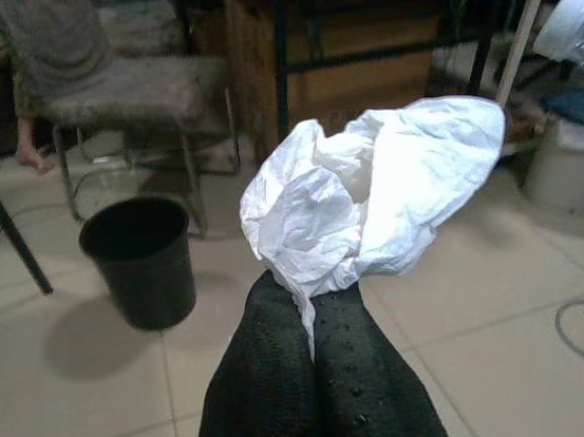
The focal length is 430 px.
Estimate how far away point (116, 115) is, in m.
1.081
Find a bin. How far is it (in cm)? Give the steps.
Position in the image: (138, 260)
Edge pixels: (98, 268), (190, 259)
Size in the image = sqrt((190 - 98)**2 + (268 - 259)**2) = 92 px
True size ~ 20.1 cm
Distance from the camera = focal length * true size / size in the image = 430 * 20.1 / 92 = 93.9 cm
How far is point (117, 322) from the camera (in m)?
1.081
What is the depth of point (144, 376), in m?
0.961
